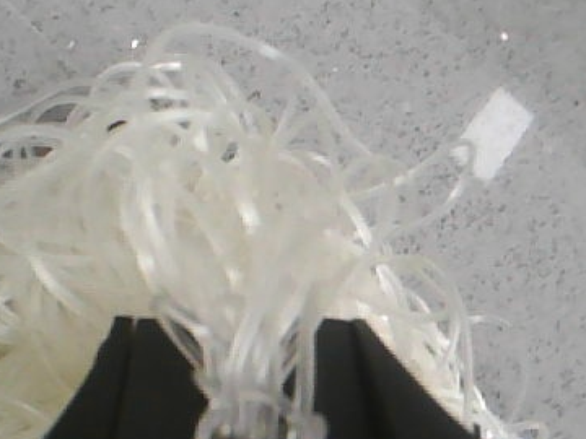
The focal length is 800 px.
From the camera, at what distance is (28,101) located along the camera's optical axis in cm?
24.9

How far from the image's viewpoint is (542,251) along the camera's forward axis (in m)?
0.314

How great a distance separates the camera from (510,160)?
12.71 inches

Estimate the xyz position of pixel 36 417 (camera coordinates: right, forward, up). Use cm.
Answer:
(-5.4, 16.8, -4.2)

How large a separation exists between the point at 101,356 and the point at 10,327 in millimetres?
85

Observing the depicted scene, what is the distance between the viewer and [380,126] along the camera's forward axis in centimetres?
30.3

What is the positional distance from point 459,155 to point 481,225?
1.13 inches

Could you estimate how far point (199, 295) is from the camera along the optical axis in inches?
4.49

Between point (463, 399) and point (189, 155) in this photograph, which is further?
point (463, 399)

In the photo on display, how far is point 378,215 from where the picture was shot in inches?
11.35

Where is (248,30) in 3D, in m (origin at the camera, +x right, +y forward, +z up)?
(-0.017, 0.293, 0.070)

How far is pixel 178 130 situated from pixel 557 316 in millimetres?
197

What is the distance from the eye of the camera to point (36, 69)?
0.254 metres

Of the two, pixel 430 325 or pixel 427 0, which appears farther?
pixel 427 0

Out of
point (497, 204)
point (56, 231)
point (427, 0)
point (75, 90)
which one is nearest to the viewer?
point (56, 231)

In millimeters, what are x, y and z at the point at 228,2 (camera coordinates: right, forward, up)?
(-24, 293, 81)

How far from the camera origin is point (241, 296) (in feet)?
0.368

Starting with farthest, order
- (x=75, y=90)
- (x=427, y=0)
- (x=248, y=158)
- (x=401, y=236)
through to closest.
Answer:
1. (x=427, y=0)
2. (x=401, y=236)
3. (x=75, y=90)
4. (x=248, y=158)

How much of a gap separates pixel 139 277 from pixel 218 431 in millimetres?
61

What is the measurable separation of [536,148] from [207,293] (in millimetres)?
246

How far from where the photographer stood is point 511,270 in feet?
1.001

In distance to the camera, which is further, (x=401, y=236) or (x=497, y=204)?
(x=497, y=204)

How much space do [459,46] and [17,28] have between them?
0.177 m
